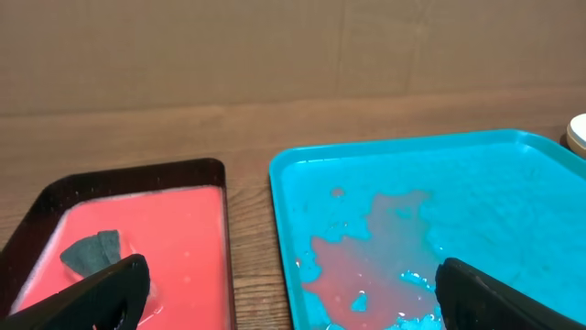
- Give the depth of the point at (353,236) relative to the camera.
(1) 0.639 m
(2) 0.309 m
- (2)
- How far apart, point to point, are the point at (16,186) and the point at (42,37)?
(1) 1.018 m
(2) 0.256 m
(3) 0.511 m
(4) 0.128 m
- (2)
- Work out how far the point at (462,148) is from the point at (36,281).
(1) 1.109 m
(2) 0.253 m
(3) 0.121 m
(4) 0.529 m
- (4)
